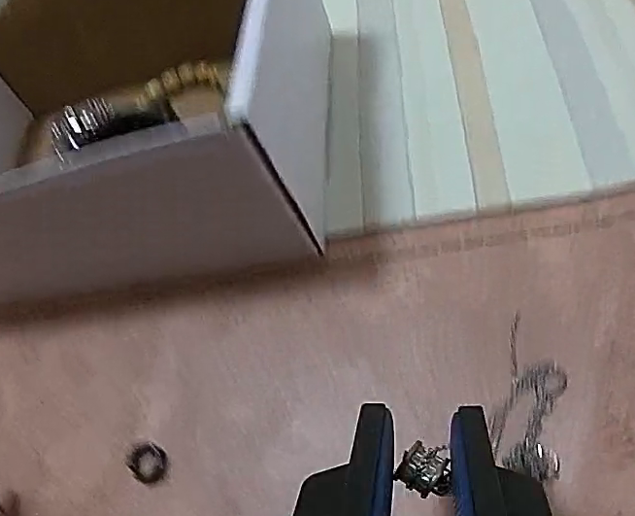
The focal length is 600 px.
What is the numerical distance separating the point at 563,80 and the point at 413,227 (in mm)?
85

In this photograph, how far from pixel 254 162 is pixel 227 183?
12mm

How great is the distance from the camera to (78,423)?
20.1cm

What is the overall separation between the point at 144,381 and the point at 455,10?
0.651 feet

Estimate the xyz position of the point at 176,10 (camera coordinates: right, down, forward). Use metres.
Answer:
(-0.066, -0.109, 0.246)

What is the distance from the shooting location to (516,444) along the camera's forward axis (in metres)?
0.153

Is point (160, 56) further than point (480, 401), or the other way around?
point (160, 56)

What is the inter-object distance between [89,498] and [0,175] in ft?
0.568

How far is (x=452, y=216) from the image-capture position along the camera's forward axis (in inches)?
7.64

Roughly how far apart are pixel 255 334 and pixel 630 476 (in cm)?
12.3

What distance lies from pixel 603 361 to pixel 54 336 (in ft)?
0.655

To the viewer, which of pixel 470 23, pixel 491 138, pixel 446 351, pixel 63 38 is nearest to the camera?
pixel 446 351

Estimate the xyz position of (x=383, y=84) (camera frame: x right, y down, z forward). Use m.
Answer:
(0.025, -0.070, 0.233)

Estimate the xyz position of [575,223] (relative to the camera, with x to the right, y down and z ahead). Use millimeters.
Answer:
(82, -12, 179)

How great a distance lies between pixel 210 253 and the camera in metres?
0.200

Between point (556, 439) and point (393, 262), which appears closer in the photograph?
point (556, 439)

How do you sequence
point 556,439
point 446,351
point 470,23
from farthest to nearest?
point 470,23, point 446,351, point 556,439

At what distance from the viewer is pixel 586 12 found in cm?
22.3

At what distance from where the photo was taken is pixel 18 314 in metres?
0.236

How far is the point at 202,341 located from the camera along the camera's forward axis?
0.658 ft

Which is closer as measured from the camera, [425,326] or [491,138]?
[425,326]

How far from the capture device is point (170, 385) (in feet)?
0.644

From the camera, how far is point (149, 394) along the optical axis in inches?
7.76
